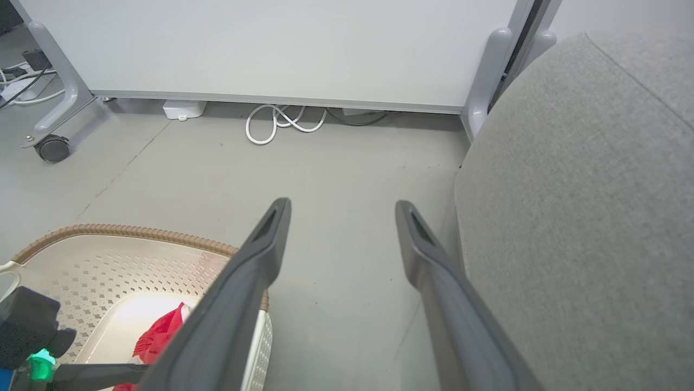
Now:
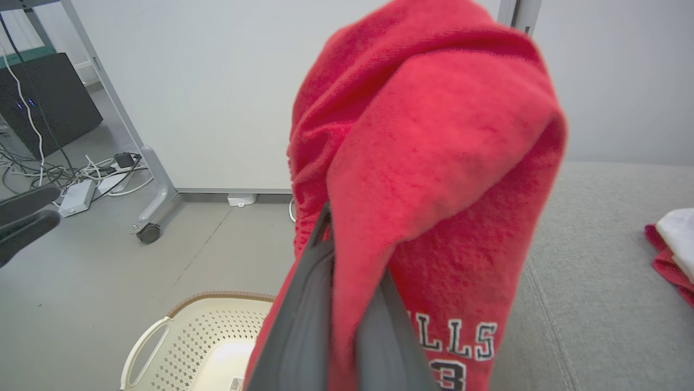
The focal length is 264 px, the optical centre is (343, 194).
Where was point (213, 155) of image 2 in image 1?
[132, 37]
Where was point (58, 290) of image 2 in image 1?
out of view
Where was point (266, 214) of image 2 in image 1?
[215, 131]
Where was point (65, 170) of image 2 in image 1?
out of view
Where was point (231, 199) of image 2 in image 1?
[168, 108]
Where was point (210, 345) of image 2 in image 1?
[112, 300]
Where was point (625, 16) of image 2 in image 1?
out of view
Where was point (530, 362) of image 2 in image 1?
out of view
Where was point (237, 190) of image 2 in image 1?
[176, 95]
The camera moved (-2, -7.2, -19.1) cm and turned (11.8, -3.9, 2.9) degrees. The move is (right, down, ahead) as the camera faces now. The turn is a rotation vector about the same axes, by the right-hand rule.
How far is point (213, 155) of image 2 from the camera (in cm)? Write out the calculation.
Same point in image 1: (132, 37)
Lens distortion: too large to triangulate
Depth ≈ 81.1 cm
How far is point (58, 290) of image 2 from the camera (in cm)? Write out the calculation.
Same point in image 1: out of view, so can't triangulate
Depth ≈ 70.6 cm
